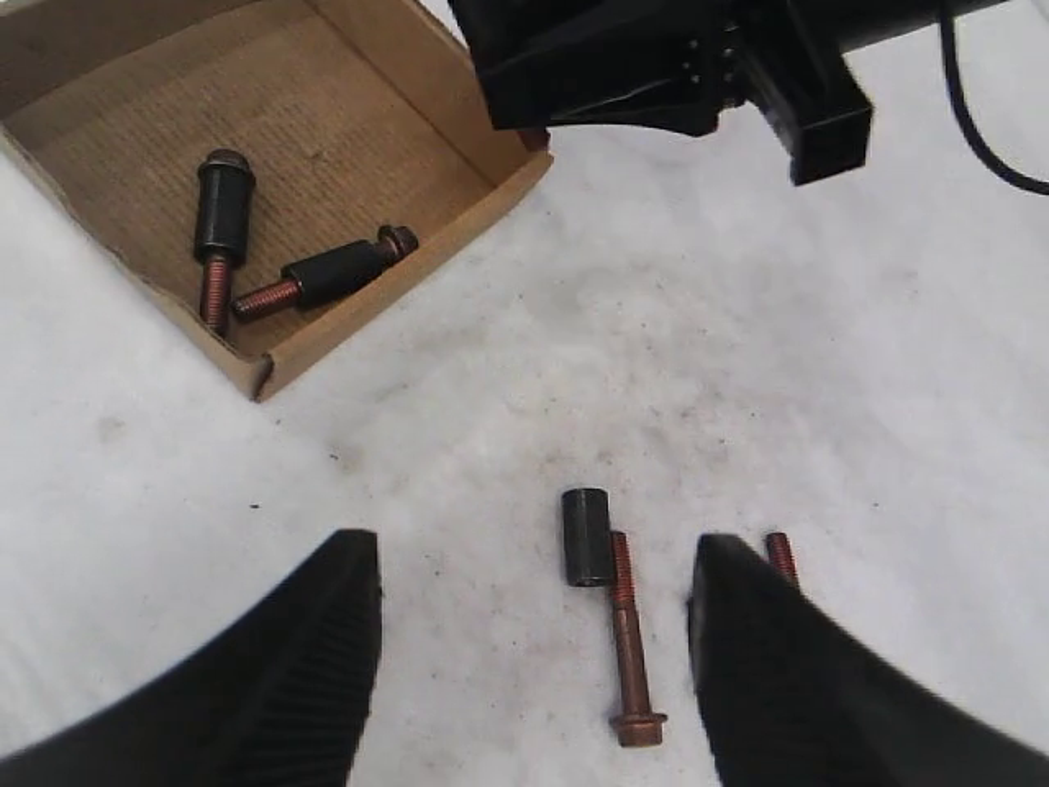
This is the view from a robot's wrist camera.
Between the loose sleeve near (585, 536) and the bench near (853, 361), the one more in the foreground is the loose sleeve.
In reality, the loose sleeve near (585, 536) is 1.8 cm wide.
